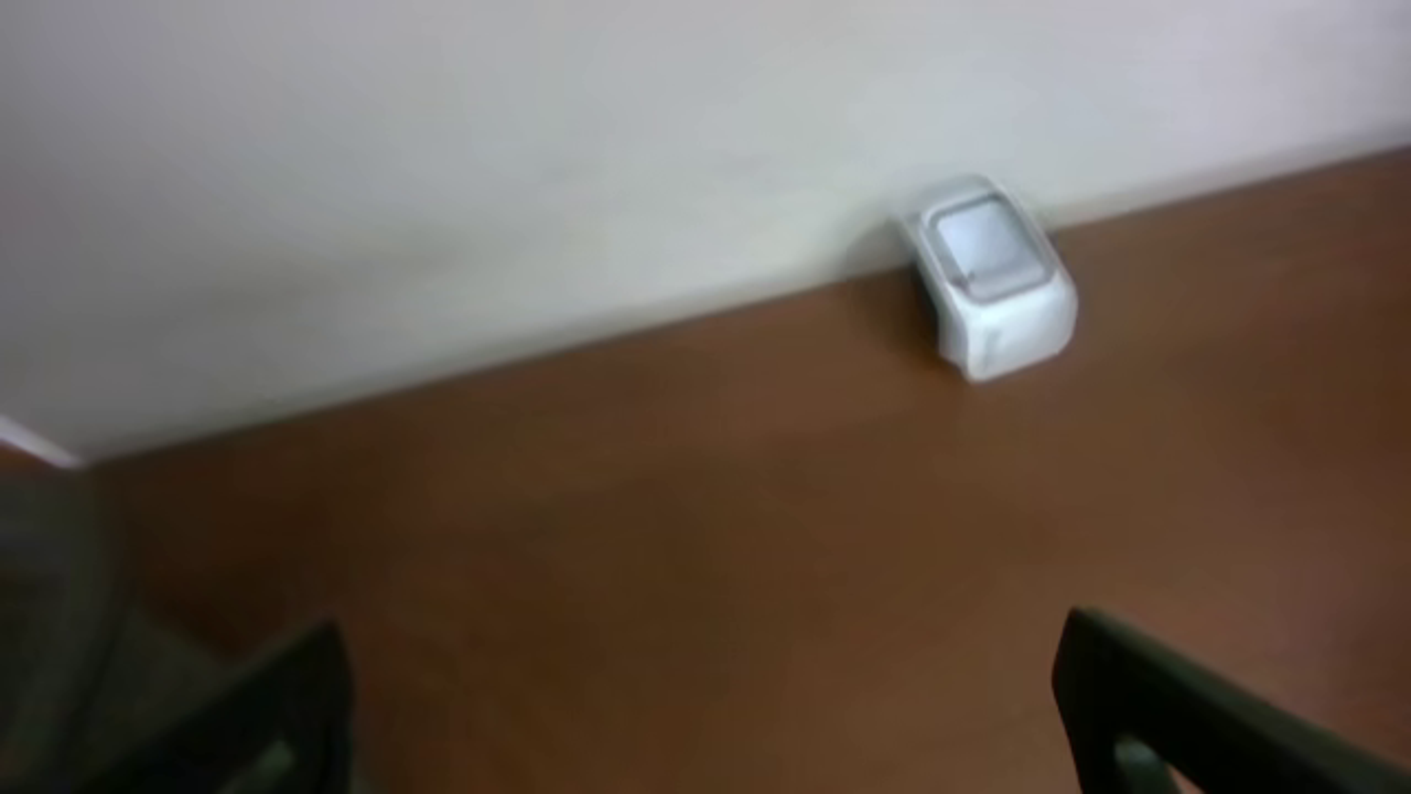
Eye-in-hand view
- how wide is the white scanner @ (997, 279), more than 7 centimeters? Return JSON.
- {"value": true}
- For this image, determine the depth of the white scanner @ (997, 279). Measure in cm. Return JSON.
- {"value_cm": 52.8}
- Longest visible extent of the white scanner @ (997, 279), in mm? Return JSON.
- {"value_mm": 157}
